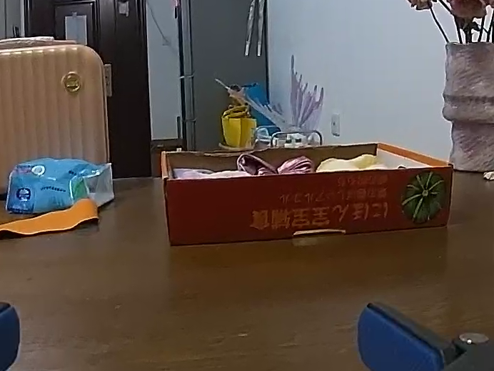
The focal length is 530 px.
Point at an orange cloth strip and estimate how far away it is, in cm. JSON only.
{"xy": [11, 229], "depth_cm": 60.8}
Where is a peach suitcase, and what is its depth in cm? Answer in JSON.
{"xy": [14, 121], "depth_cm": 79.8}
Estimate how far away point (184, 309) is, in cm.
39.5
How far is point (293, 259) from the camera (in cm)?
49.3
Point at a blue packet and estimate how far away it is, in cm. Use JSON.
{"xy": [50, 185], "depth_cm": 70.9}
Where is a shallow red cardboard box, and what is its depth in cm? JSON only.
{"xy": [307, 203], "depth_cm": 55.0}
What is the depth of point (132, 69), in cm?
507.4
